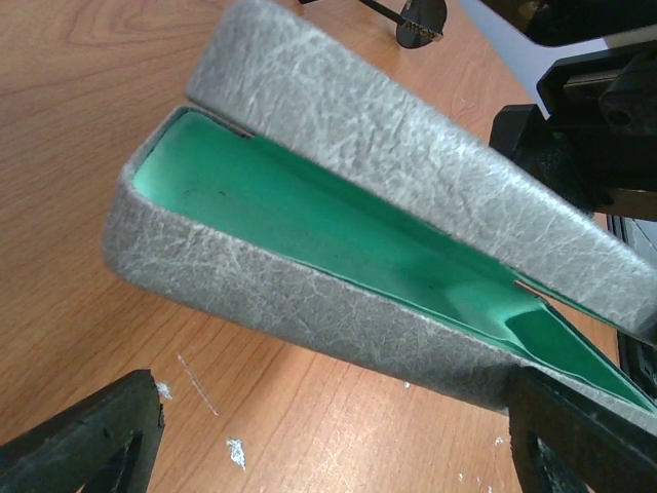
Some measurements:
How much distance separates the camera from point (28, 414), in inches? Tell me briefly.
Estimated at 4.9 inches.
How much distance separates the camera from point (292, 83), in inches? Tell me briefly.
Estimated at 2.4 inches.
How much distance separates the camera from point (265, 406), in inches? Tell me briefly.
Estimated at 6.9 inches.
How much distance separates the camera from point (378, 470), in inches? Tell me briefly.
Estimated at 7.7 inches.
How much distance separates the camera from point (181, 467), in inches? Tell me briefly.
Estimated at 5.7 inches.
